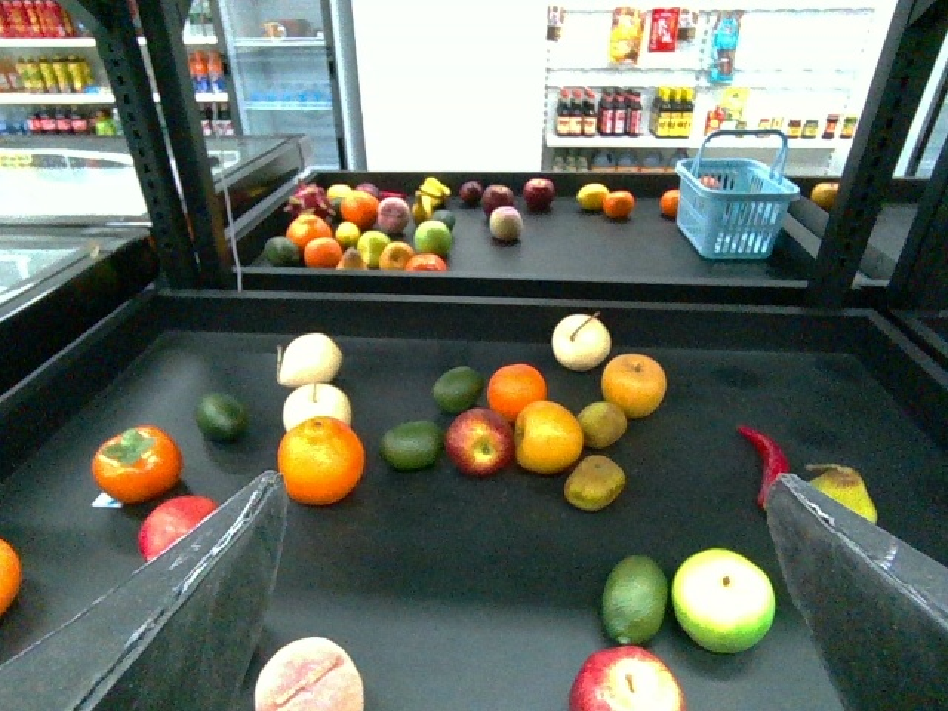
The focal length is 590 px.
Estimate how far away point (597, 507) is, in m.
0.661
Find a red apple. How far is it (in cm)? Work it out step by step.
Pixel: (479, 437)
Endpoints: (456, 417), (504, 465)
Size in the image = sqrt((504 - 456)^2 + (465 - 417)^2) = 68 px
Actual size: about 8.2 cm
Depth = focal length * actual size / size in the image = 590 * 8.2 / 68 = 71.1 cm
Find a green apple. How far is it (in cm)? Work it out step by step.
Pixel: (722, 596)
Endpoints: (722, 548), (722, 652)
Size in the image = 652 - 548 = 104 px
Actual size: about 8.7 cm
Depth = focal length * actual size / size in the image = 590 * 8.7 / 104 = 49.4 cm
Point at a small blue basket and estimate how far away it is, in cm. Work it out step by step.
Pixel: (732, 221)
Endpoints: (680, 194), (799, 194)
Size in the image = 799 - 680 = 119 px
Actual size: about 29.5 cm
Depth = focal length * actual size / size in the image = 590 * 29.5 / 119 = 146.3 cm
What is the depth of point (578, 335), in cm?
92.4
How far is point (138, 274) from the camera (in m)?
1.004
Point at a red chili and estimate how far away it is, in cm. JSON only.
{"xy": [775, 459], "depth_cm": 71.4}
